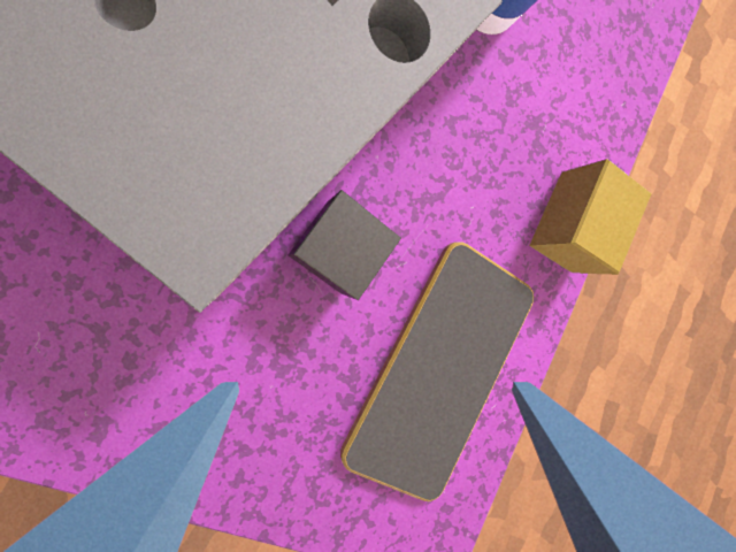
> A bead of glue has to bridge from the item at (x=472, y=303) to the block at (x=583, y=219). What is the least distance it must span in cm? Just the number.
2.4
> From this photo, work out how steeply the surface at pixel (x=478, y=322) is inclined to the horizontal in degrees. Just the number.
0
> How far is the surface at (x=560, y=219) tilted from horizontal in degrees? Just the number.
90
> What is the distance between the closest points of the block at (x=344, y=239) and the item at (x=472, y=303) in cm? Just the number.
3.8
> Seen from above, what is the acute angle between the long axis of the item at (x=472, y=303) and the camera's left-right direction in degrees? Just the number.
61
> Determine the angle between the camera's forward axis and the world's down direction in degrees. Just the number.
17
